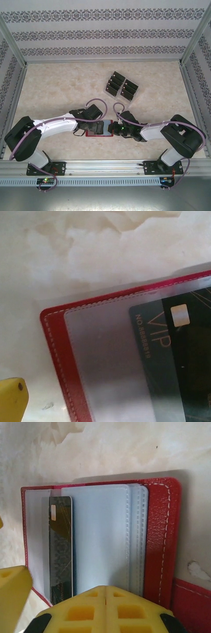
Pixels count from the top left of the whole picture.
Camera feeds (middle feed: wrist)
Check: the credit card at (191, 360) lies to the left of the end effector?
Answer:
No.
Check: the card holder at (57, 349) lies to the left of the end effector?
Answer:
Yes.
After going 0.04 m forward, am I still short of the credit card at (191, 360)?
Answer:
No.
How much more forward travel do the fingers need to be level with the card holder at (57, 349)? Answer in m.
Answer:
0.022 m.
